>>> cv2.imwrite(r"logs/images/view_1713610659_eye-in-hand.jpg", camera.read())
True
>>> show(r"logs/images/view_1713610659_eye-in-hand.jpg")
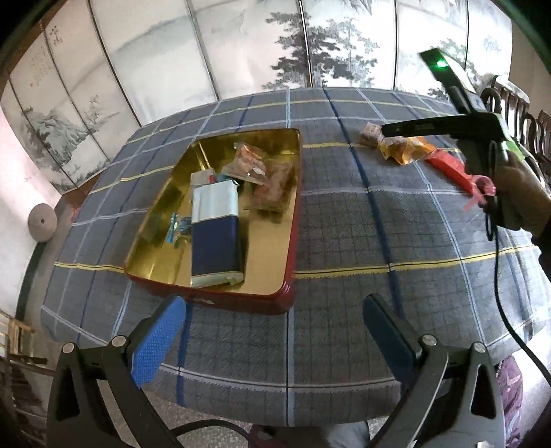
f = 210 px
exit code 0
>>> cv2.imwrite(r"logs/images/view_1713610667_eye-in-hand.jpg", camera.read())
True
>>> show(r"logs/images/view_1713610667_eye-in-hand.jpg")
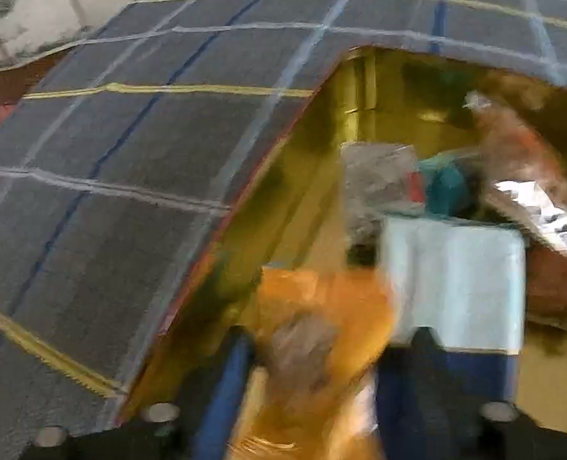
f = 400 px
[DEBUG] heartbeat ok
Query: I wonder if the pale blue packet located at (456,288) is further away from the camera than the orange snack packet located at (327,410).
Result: yep
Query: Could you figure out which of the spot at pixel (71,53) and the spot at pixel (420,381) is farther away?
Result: the spot at pixel (71,53)
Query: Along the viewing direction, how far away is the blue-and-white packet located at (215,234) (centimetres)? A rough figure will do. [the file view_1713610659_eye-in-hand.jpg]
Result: 22 cm
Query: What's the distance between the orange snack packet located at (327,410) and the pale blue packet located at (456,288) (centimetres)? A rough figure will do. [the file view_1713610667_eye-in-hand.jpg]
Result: 6 cm
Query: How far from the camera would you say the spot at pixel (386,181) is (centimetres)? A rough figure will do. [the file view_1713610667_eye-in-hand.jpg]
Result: 17 cm
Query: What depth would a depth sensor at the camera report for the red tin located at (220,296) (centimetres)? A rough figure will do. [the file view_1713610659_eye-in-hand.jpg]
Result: 16 cm
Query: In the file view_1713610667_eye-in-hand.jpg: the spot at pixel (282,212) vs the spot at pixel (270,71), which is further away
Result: the spot at pixel (270,71)
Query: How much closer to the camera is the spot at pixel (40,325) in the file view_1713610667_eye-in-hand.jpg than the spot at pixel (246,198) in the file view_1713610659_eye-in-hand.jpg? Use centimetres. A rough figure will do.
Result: 8 cm
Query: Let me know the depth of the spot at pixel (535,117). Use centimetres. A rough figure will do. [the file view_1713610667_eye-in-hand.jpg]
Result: 18 cm
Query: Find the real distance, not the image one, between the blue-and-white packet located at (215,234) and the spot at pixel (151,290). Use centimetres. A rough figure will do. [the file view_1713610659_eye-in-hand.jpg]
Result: 10 cm
